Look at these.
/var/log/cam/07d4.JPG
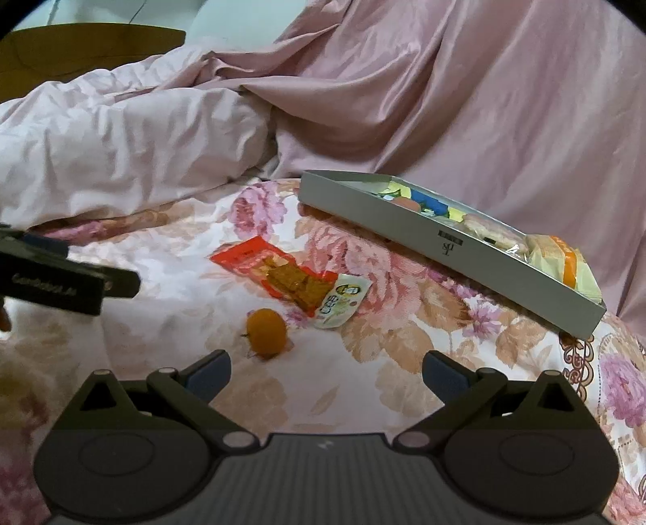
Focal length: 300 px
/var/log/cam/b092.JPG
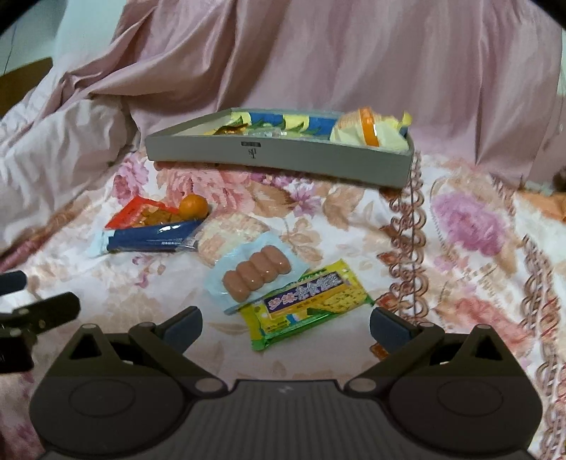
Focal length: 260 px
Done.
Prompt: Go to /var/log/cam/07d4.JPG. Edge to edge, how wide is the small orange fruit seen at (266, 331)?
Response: 3.4 cm.

